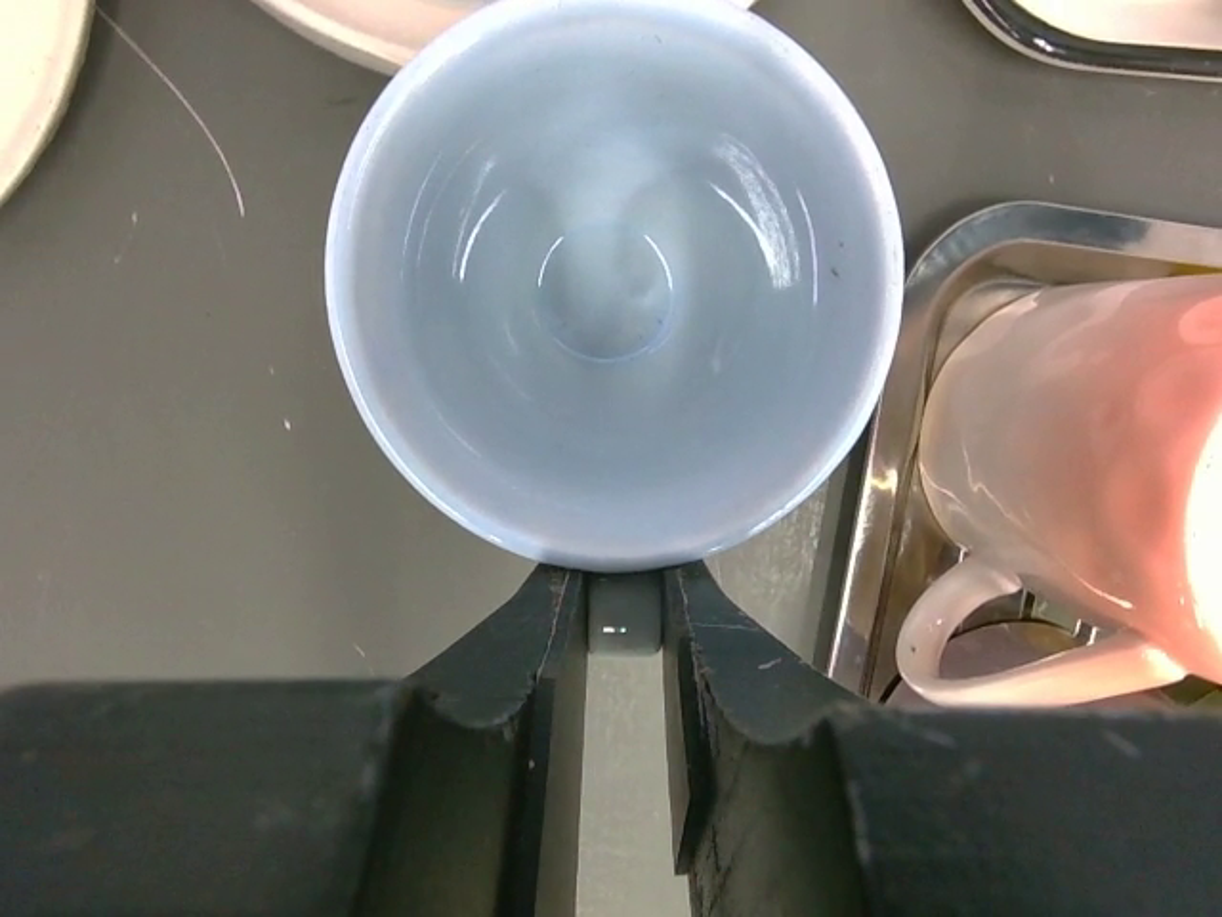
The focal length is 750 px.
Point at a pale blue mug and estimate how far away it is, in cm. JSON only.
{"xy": [611, 287], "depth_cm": 15.9}
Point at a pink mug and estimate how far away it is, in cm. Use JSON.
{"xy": [1089, 440], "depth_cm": 15.0}
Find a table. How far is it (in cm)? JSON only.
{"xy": [172, 440], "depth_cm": 20.2}
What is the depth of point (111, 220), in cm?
19.0
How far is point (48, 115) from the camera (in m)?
0.176
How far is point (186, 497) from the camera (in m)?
0.205
